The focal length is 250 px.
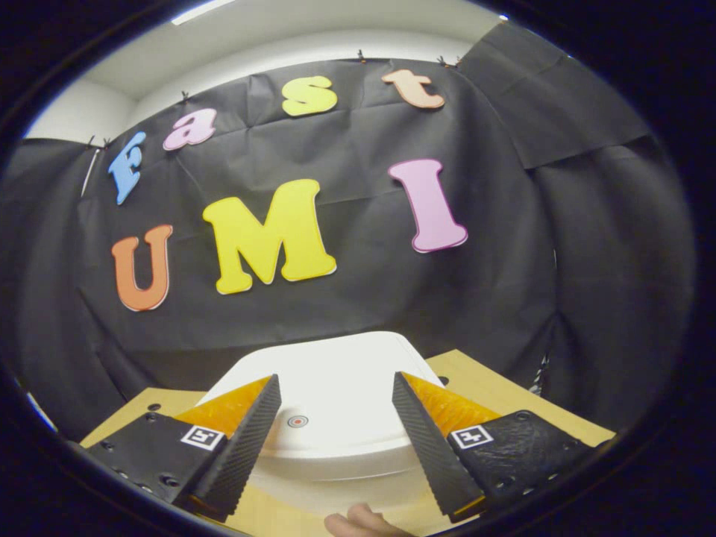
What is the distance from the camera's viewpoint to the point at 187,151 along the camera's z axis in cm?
57.2

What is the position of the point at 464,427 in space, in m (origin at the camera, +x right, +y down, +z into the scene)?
(0.051, 0.081, 0.077)

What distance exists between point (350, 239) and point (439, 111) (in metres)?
0.613

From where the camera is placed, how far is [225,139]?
0.592 meters

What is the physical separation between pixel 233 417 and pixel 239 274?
0.587 meters

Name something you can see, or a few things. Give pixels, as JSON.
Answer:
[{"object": "lid", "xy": [336, 358]}]

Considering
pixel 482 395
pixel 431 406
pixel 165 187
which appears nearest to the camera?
pixel 431 406

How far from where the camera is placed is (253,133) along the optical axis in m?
0.602

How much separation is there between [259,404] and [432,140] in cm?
80.8

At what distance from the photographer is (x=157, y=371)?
54.7cm

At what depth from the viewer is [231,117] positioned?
0.593 metres

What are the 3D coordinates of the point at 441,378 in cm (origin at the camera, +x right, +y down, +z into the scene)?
(23.7, 34.0, 56.5)

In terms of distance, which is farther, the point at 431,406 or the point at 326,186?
the point at 326,186

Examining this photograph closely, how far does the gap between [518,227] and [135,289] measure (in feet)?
4.287

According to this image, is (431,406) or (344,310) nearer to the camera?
(431,406)

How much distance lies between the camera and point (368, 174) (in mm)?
632

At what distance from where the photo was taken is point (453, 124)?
61.5cm

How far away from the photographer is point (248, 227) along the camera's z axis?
1.970 feet
